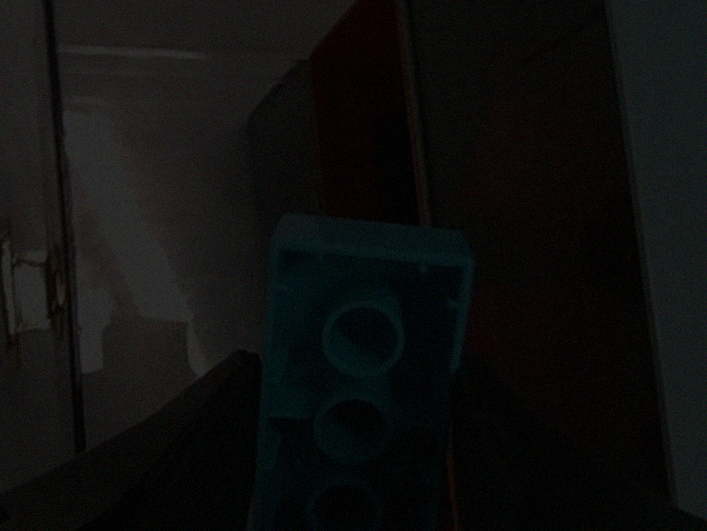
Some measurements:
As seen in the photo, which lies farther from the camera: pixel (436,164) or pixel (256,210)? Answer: Pixel (256,210) is further.
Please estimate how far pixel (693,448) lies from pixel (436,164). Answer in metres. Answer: They're about 0.096 m apart.
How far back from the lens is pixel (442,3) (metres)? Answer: 0.198 m or so.
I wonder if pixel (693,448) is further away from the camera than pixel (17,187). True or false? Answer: False.
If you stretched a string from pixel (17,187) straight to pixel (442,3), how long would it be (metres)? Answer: My estimate is 0.200 m.
